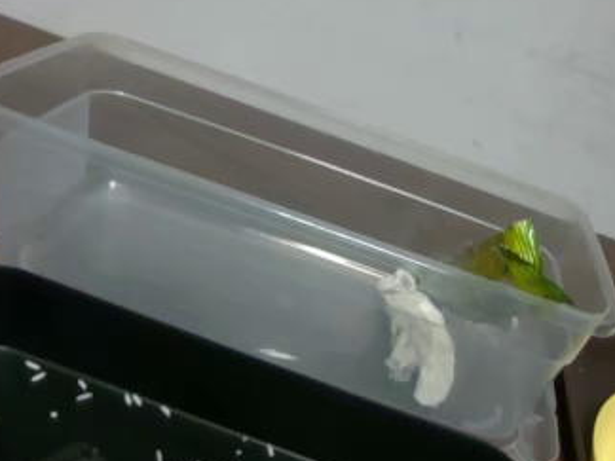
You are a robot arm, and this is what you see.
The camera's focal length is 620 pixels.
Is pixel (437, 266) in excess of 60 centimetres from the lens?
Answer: nope
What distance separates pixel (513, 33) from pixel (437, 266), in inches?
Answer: approx. 13.5 inches
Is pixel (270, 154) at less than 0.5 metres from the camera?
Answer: yep
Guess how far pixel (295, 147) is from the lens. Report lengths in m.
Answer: approx. 0.390 metres
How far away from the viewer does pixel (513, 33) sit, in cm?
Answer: approx. 52.4 centimetres
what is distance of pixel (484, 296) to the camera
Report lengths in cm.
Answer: approx. 26.3 centimetres
